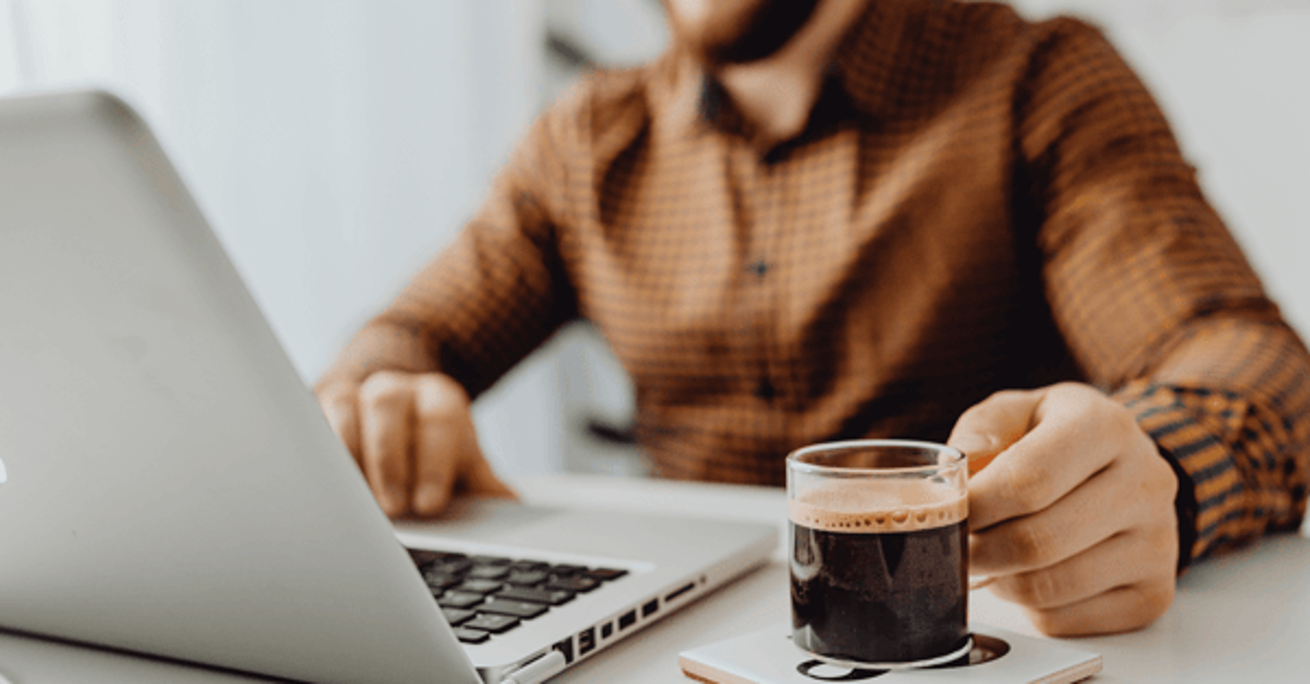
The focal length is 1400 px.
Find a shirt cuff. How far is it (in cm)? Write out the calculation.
Pixel: (1173, 451)
Opposite edges: (1156, 385), (1201, 551)
Span in the image = √((1201 − 1156)² + (551 − 385)²) = 172 px
Actual span ≈ 8.3 cm
Depth = focal length × actual span / span in the image = 1400 × 8.3 / 172 = 67.6 cm
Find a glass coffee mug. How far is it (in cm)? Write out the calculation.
Pixel: (878, 553)
Opposite edges: (870, 440), (889, 667)
Span in the image = √((889 − 870)² + (667 − 440)²) = 228 px
Actual span ≈ 8.8 cm
Depth = focal length × actual span / span in the image = 1400 × 8.8 / 228 = 54.0 cm
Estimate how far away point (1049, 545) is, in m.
0.569
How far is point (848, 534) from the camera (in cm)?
54.1
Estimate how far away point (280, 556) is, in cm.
49.9
